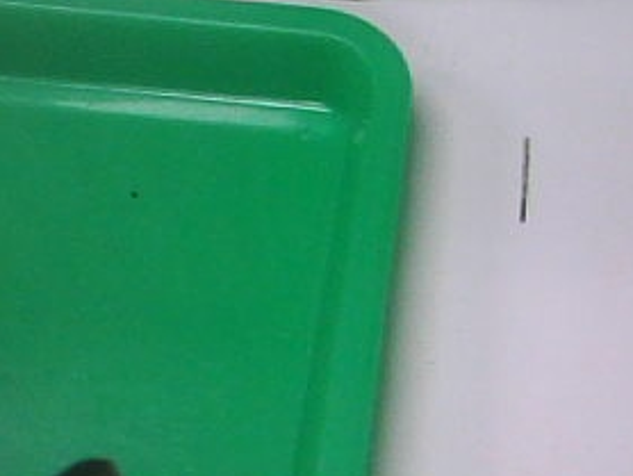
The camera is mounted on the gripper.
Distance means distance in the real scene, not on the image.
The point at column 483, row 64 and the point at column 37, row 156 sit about 0.168m from each other.
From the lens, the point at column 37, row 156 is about 0.414m away.
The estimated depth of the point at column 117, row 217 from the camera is 0.398m.
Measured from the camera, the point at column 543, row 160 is 0.406m away.
